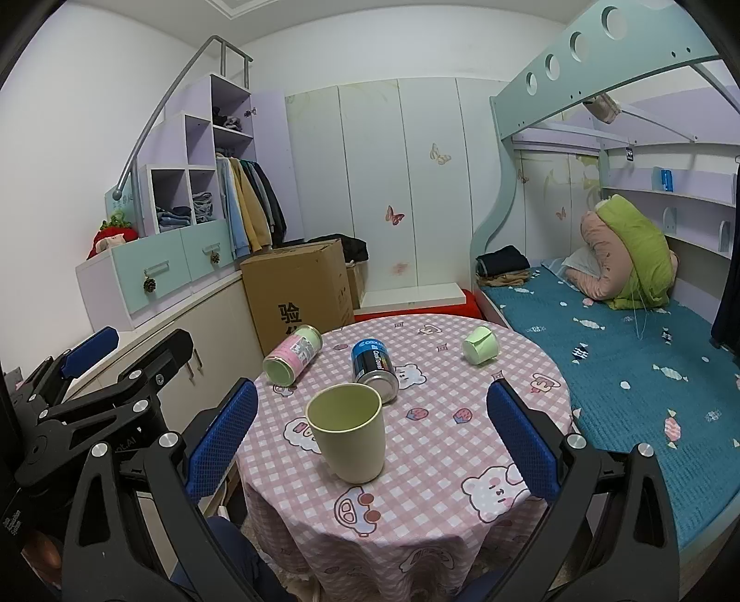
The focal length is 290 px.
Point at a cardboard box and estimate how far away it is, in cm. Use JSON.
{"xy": [358, 270], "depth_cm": 179.9}
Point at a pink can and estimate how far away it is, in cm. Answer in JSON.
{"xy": [294, 354], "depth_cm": 50.5}
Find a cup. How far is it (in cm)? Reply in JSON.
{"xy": [345, 415], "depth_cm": 31.6}
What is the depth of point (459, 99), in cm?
150.0
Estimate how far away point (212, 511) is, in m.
0.782
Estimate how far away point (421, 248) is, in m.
1.884
